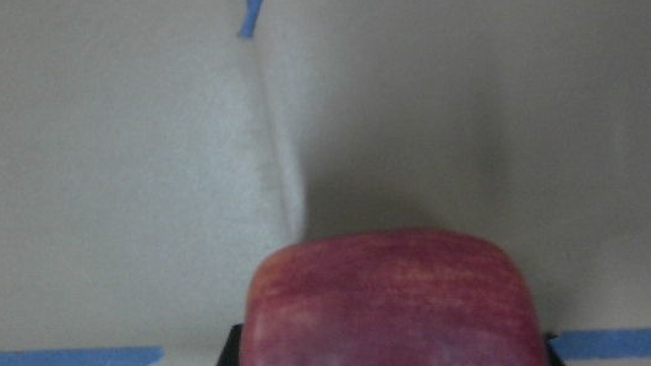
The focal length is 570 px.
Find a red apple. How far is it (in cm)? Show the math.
Position in the image: (394, 333)
Edge pixels: (242, 333), (540, 333)
Apparent size = 540 − 242 = 298 px
Actual size ≈ 7.6 cm
Distance = focal length × actual size ÷ apparent size = 570 × 7.6 ÷ 298 = 14.5 cm
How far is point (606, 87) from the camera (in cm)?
14.1
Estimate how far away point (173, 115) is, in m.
0.163
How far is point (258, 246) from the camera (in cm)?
17.1
